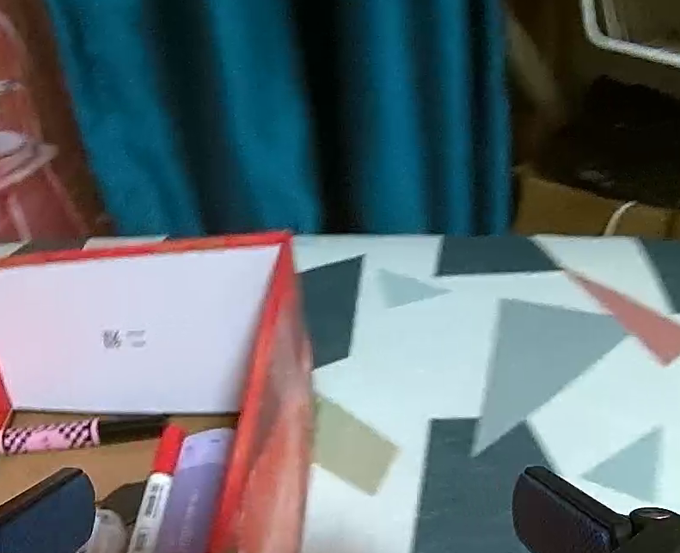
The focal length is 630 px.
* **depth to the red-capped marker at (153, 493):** 34.1 centimeters
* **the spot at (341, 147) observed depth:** 61.3 centimeters
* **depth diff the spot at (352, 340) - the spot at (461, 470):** 11.1 centimeters
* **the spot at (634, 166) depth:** 89.8 centimeters
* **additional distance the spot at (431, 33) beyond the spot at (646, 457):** 27.2 centimeters
